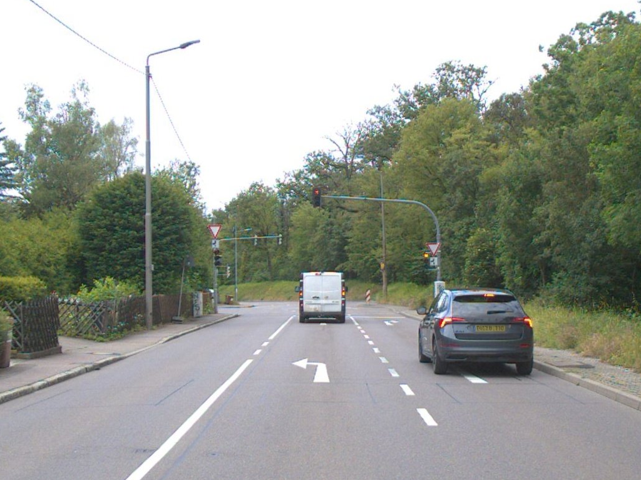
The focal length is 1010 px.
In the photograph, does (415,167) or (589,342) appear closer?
(589,342)

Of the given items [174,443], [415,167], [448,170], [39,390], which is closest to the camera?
[174,443]

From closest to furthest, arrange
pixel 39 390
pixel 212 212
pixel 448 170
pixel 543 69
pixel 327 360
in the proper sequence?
pixel 39 390, pixel 327 360, pixel 543 69, pixel 212 212, pixel 448 170

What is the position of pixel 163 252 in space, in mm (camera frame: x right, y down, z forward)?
(-5942, 450, 38478)

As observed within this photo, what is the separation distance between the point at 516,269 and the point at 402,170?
2181 cm

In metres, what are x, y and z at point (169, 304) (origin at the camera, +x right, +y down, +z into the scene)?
(-5.74, 2.33, 38.63)

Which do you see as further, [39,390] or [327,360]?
[327,360]

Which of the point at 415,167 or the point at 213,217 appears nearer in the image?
the point at 213,217

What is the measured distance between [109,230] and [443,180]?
123ft

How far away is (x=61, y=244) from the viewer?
127 feet

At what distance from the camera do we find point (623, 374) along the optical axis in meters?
16.4

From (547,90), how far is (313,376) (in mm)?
35790

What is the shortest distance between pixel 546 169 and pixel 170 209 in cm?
1610

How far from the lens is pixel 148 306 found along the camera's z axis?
111 ft

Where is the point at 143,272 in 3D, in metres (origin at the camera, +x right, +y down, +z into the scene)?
(-6.61, 1.18, 37.88)

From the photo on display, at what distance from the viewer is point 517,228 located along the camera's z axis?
48259mm

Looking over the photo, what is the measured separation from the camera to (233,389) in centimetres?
1507

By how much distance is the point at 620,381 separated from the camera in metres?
15.2

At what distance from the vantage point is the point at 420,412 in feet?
40.6

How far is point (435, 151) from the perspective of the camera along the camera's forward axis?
6925 cm

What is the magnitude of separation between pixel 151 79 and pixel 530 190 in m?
21.3

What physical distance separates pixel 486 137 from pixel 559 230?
1195 inches

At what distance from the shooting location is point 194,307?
46.1 meters
